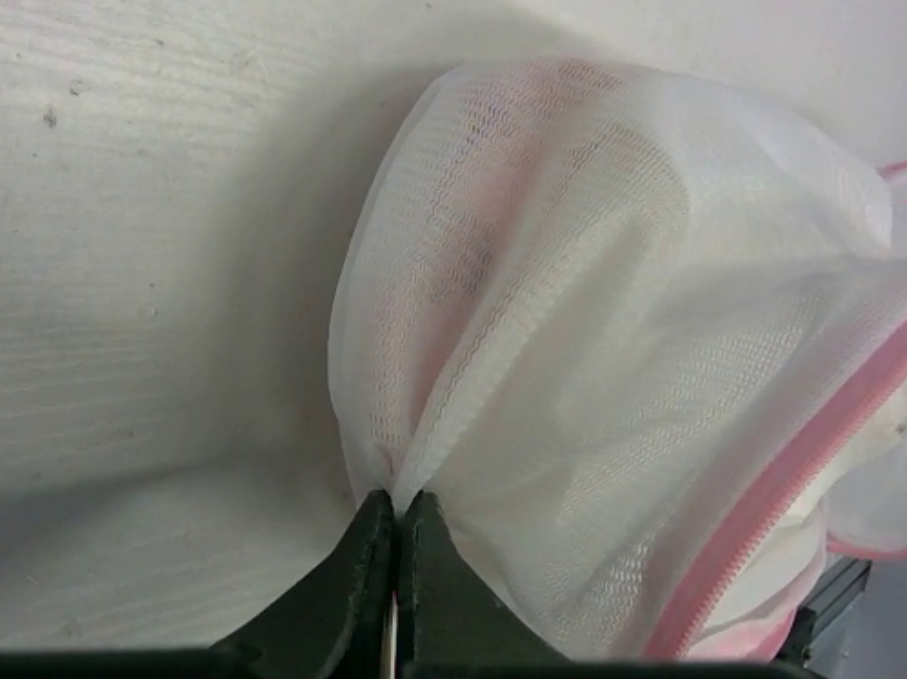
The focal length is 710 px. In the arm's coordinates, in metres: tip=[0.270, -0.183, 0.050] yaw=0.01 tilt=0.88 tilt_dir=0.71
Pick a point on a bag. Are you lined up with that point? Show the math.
Bag: pixel (626, 309)
Spot straight below the gripper: (299, 439)
Gap right in the picture: about 0.035 m
Gap up in the picture: about 0.040 m
Picture right, in the arm's axes = (cos(yaw), sin(yaw)) = (cos(0.01), sin(0.01)) = (1.000, 0.010)
Picture up, in the arm's axes = (-sin(yaw), cos(yaw)) = (-0.010, 1.000)
Move = gap right * picture right + gap up * picture up = 0.035 * (1.000, 0.010) + 0.040 * (-0.010, 1.000) = (0.035, 0.040) m
Target = tip + move = (0.270, -0.183) + (0.035, 0.040) = (0.305, -0.143) m
Distance to move = sqrt(0.035^2 + 0.040^2) = 0.053 m
Lined up (within 0.02 m)? 0.053 >= 0.02, so no
